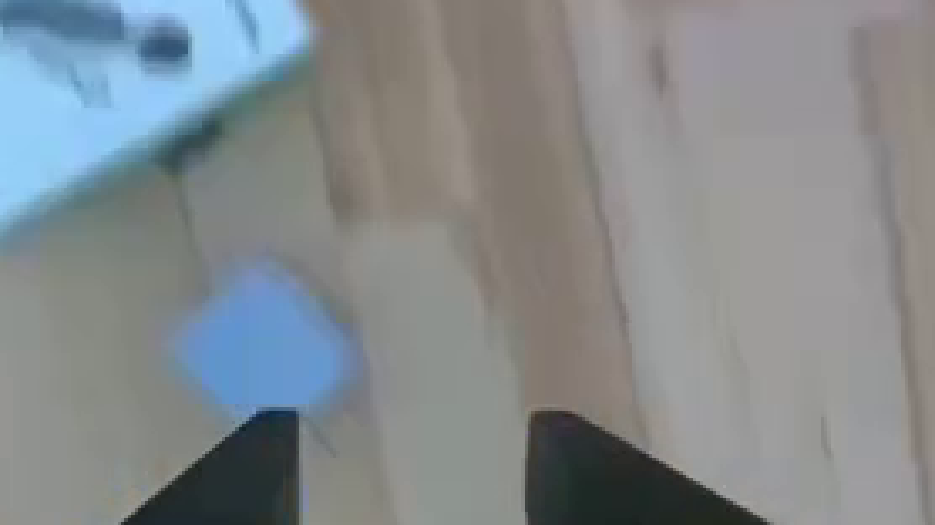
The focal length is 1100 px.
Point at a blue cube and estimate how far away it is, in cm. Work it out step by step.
Location: (264, 344)
Endpoints: (213, 294), (328, 409)
Size in pixels = √((328 - 213)² + (409 - 294)²) = 163 px
True size ≈ 4.6 cm
Distance = focal length × true size / size in pixels = 1100 × 4.6 / 163 = 31.0 cm
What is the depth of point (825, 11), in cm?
30.4
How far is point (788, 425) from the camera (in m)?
0.323
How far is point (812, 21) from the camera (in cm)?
30.5
